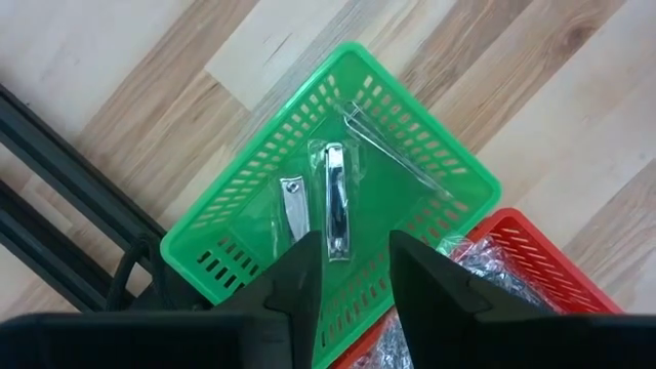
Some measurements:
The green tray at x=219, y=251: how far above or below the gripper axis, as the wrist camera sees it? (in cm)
Down: 5.4 cm
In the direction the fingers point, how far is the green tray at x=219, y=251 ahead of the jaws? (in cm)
8.6 cm
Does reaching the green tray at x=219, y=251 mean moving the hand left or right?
Left
